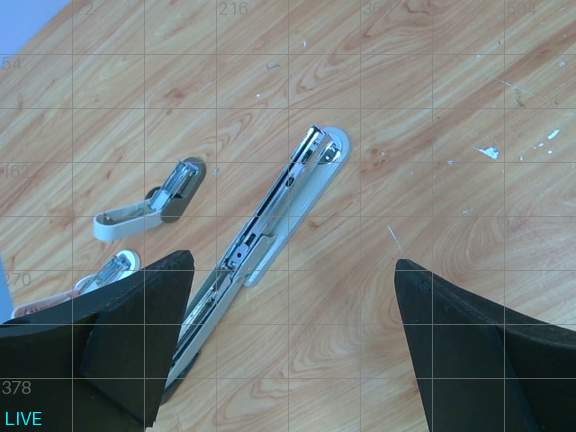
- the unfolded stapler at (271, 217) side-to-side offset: left: 0.8 in
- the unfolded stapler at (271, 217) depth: 11.0 in
